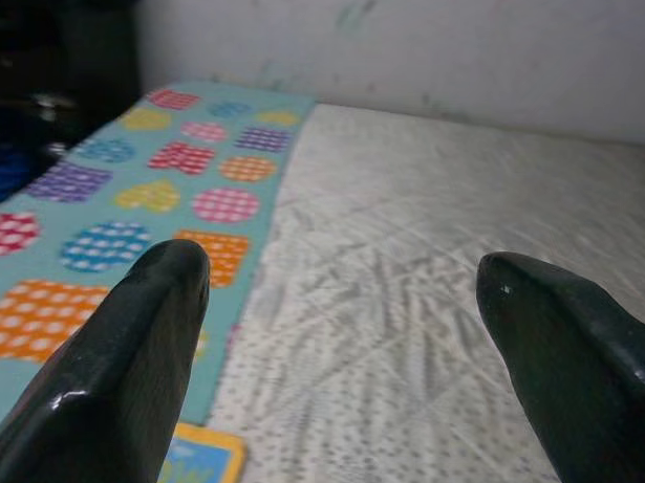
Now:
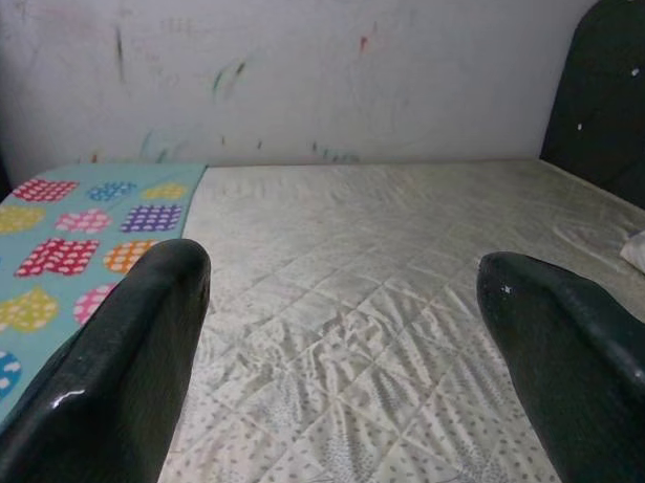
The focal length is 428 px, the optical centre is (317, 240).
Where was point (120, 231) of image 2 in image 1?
[234, 145]
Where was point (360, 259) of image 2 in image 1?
[457, 211]
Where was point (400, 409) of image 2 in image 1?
[476, 347]
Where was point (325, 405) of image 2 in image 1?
[406, 328]
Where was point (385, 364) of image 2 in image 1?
[468, 307]
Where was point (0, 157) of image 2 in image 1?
[138, 65]
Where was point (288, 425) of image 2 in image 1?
[371, 335]
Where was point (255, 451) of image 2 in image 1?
[339, 347]
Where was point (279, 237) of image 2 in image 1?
[380, 177]
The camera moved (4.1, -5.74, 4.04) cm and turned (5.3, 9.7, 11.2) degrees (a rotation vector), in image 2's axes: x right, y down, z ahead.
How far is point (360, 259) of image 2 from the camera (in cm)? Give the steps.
Same point in image 1: (457, 211)
Lens distortion: small
With the camera's turn undone = (457, 211) rotated by (-5.3, -9.7, -11.2) degrees = (376, 232)
Shift in y = 232 − 259 = -27 px
Pixels from centre = 232 − 240 = -8 px
Depth = (focal length × move down − pixels from centre × move ahead) ÷ shift = (428 × (-5.74) − (-8) × 4.04) ÷ (-27) = (-2456.72 − (-32.32)) ÷ (-27) = -2424.4 ÷ (-27) = 89.8 cm
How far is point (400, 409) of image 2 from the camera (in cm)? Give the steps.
Same point in image 1: (476, 347)
Lens distortion: small
With the camera's turn undone = (476, 347) rotated by (-5.3, -9.7, -11.2) degrees = (422, 358)
Shift in y = 358 − 409 = -51 px
Pixels from centre = 358 − 240 = 118 px
Depth = (focal length × move down − pixels from centre × move ahead) ÷ shift = (428 × (-5.74) − 118 × 4.04) ÷ (-51) = (-2456.72 − 476.72) ÷ (-51) = -2933.44 ÷ (-51) = 57.5 cm
